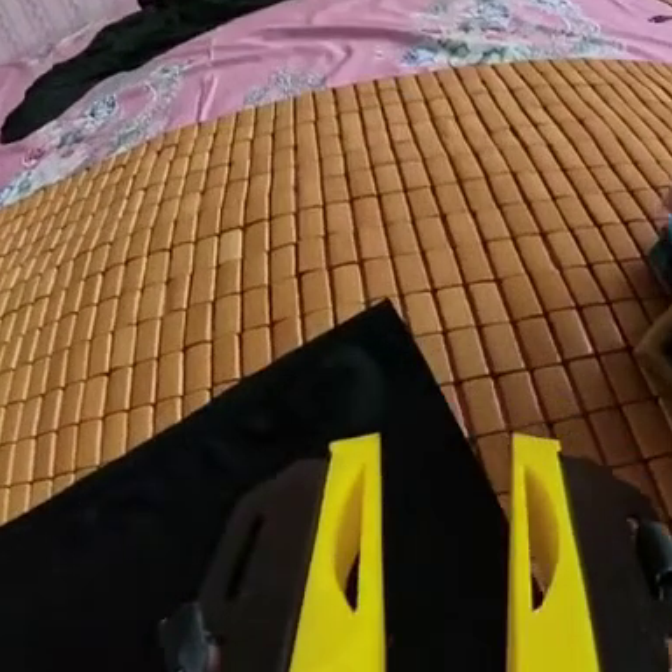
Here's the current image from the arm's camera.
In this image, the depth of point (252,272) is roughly 44 cm.
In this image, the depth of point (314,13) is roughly 84 cm.
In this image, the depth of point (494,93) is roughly 55 cm.
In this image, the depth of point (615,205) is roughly 39 cm.
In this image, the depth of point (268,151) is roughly 56 cm.
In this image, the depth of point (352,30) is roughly 74 cm.
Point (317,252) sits 43 cm from the camera.
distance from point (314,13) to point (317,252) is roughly 67 cm
